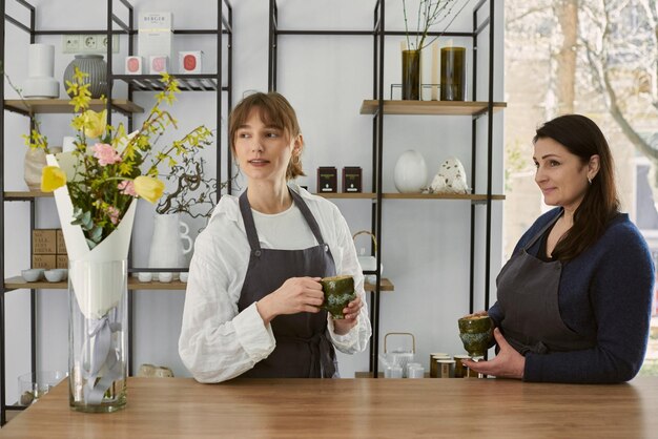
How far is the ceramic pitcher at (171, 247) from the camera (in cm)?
372.3
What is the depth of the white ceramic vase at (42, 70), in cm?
372.1
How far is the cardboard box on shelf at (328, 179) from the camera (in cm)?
376.8
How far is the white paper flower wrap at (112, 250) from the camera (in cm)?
161.4
